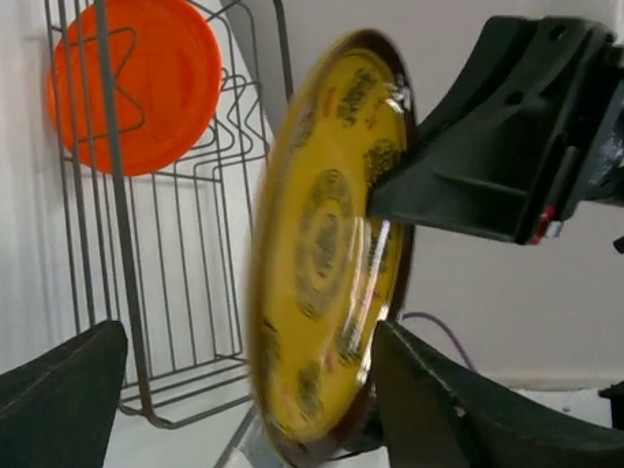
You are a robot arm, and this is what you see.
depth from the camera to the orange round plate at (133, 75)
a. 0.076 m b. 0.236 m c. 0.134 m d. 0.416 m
d
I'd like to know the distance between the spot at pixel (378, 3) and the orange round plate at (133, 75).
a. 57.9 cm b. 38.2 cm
b
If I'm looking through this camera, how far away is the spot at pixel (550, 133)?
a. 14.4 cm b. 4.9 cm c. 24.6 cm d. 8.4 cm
c
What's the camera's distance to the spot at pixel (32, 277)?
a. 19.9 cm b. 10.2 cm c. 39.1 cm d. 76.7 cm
c
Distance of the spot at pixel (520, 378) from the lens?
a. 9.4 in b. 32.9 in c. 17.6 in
b
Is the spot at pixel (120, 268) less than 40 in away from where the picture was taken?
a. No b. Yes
b
